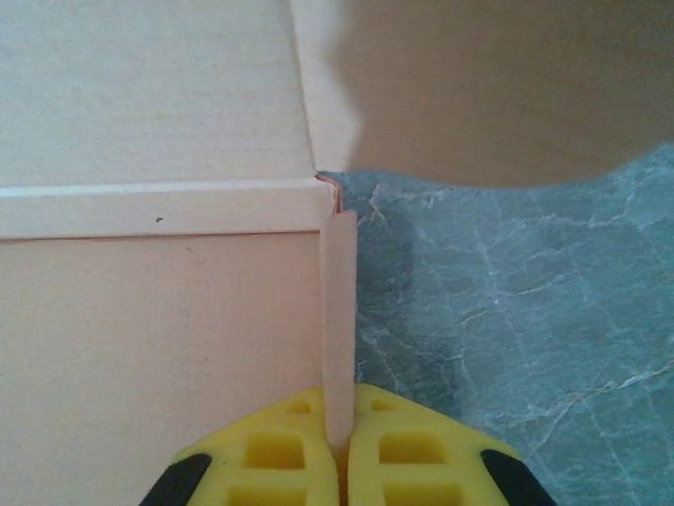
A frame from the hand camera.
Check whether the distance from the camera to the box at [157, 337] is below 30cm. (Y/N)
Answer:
Y
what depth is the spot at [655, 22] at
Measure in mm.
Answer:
Approximately 113mm
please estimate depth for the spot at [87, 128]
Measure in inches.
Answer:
Approximately 4.7in
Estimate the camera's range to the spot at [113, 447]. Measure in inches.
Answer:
Approximately 4.5in
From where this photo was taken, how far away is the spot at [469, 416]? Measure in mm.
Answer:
Approximately 111mm
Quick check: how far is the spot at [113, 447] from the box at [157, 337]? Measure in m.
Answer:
Approximately 0.033m
